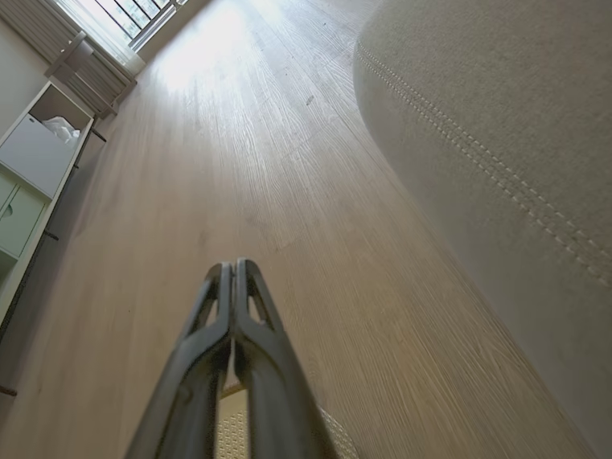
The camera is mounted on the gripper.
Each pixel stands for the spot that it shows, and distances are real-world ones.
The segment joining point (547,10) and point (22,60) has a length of 3.35 m.
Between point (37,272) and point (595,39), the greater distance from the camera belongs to point (37,272).
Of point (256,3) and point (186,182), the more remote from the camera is point (256,3).
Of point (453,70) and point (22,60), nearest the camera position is point (453,70).
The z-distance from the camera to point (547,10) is 0.26 m.
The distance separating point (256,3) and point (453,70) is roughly 2.07 m.
